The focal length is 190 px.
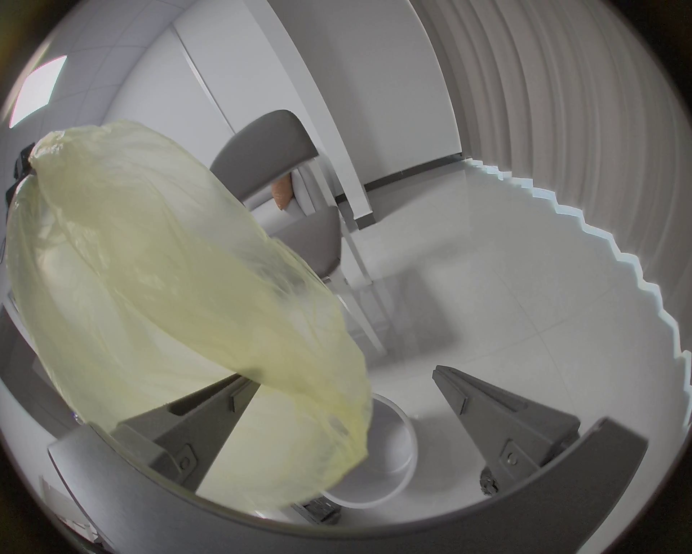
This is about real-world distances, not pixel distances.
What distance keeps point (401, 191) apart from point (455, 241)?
35.49 inches

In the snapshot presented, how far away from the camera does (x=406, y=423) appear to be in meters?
0.268

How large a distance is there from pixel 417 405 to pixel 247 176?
0.899 meters

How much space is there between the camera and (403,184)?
5.362 ft

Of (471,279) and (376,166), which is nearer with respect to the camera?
(471,279)

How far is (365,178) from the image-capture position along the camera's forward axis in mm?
1760

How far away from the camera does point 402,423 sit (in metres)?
0.279

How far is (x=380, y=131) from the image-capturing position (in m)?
1.438

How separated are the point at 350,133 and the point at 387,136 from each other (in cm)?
34.4

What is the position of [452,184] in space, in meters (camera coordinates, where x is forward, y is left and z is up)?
(1.293, -0.875, 0.761)

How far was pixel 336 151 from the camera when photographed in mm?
997

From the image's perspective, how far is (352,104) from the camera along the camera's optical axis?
1.286 meters

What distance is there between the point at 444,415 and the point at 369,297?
0.556 metres

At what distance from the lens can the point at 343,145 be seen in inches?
38.29

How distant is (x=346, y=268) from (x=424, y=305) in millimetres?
511

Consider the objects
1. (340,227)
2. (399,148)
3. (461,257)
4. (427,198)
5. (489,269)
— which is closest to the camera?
(340,227)

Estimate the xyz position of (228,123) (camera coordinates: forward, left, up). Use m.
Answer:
(1.328, 1.154, 1.523)

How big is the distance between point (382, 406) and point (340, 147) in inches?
48.33

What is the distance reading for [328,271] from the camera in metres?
0.359

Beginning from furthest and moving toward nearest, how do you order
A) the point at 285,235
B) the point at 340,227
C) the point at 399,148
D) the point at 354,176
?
the point at 399,148
the point at 354,176
the point at 285,235
the point at 340,227

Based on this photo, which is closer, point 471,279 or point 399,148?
point 471,279

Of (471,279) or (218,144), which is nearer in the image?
(471,279)

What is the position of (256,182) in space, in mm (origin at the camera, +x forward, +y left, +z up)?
(552, 298, 320)
